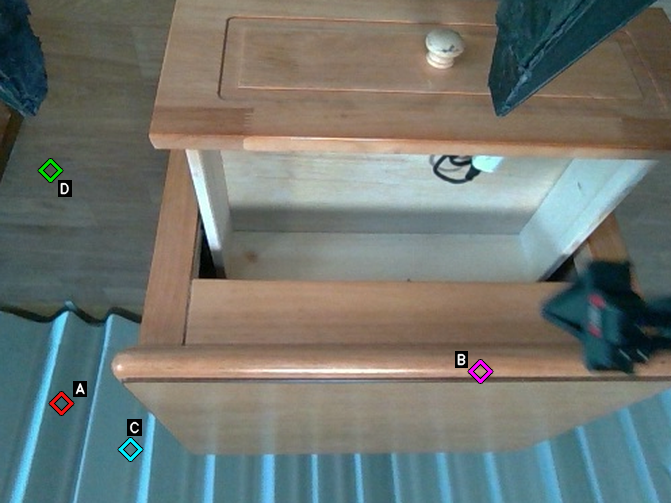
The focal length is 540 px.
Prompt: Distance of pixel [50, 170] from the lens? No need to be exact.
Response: Depth: 962 millimeters.

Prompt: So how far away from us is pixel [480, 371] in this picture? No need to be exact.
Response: It's roughly 441 millimeters from the lens.

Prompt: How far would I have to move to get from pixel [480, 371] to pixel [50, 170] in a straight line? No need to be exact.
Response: They're about 859 millimeters apart.

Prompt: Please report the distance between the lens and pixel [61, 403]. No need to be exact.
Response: Estimated at 1385 millimeters.

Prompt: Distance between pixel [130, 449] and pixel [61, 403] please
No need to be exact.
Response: approx 216 millimeters

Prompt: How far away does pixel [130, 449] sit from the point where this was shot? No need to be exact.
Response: Estimated at 1377 millimeters.

